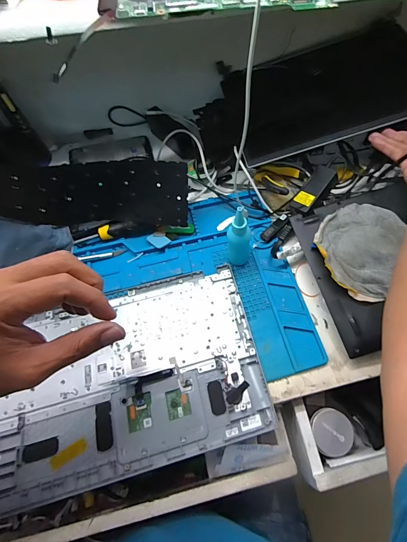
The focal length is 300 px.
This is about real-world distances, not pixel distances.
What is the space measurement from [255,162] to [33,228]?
0.38 metres

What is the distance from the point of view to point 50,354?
242 mm

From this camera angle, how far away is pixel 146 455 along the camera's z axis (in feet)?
1.26

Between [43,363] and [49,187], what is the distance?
327mm

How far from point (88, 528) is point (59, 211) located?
42.5cm

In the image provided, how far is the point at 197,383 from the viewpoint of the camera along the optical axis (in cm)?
41.3

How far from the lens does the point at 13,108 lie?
53.2cm

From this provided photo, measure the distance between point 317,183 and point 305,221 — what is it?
0.07 metres

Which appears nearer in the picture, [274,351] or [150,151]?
[274,351]

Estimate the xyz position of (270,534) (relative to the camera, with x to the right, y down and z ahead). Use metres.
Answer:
(0.105, 0.399, 0.464)

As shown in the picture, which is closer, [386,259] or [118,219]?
[386,259]

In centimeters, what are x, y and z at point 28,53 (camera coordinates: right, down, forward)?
(-30.3, -38.4, 55.1)

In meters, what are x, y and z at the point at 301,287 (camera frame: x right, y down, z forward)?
(0.158, 0.026, 0.466)

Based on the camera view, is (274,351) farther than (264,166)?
No

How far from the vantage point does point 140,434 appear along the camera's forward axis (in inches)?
15.63

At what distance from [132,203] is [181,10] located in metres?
0.26

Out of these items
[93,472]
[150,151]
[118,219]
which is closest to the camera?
[93,472]

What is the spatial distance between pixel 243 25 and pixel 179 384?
2.014 feet

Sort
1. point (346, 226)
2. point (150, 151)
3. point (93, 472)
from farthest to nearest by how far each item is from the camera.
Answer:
point (150, 151) > point (346, 226) > point (93, 472)

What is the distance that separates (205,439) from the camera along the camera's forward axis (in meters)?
0.39

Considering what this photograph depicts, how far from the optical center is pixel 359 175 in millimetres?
528

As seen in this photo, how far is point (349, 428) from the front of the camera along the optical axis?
410 millimetres

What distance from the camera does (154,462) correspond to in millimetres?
382
